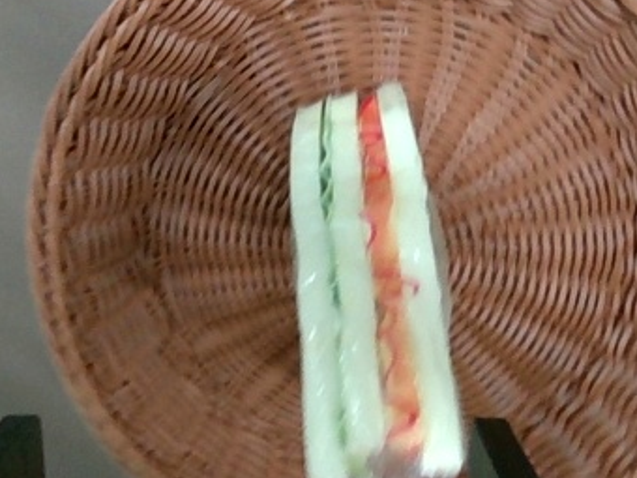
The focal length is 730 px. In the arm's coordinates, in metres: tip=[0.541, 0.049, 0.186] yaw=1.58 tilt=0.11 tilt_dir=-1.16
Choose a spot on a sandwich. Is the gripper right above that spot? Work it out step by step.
Sandwich: pixel (373, 298)
Going straight down, the gripper lands at: (307, 290)
Gap right in the image ≈ 0.023 m
Gap up in the image ≈ 0.000 m
Image right, in the arm's axes = (cos(yaw), sin(yaw)) = (cos(1.58), sin(1.58)) = (-0.009, 1.000)
Image up, in the arm's axes = (-sin(yaw), cos(yaw)) = (-1.000, -0.009)
Move = gap right × image right + gap up × image up = 0.023 × (-0.009, 1.000) + 0.000 × (-1.000, -0.009) = (0.000, 0.023) m
Goal = tip + move = (0.541, 0.049) + (0.000, 0.023) = (0.541, 0.072) m
Distance to move = √(0.000² + 0.023²) = 0.023 m
Lined up (within 0.02 m)? 0.023 ≥ 0.02, so no
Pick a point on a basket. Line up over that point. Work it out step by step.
Basket: pixel (182, 72)
Going straight down, the gripper lands at: (307, 290)
Gap right in the image ≈ -0.060 m
Gap up in the image ≈ 0.073 m
Image right, in the arm's axes = (cos(yaw), sin(yaw)) = (cos(1.58), sin(1.58)) = (-0.009, 1.000)
Image up, in the arm's axes = (-sin(yaw), cos(yaw)) = (-1.000, -0.009)
Move = gap right × image right + gap up × image up = -0.060 × (-0.009, 1.000) + 0.073 × (-1.000, -0.009) = (-0.072, -0.061) m
Goal = tip + move = (0.541, 0.049) + (-0.072, -0.061) = (0.469, -0.012) m
Distance to move = √((-0.072)² + (-0.061)²) = 0.094 m
Lined up already (within 0.02 m)? 0.094 ≥ 0.02, so no
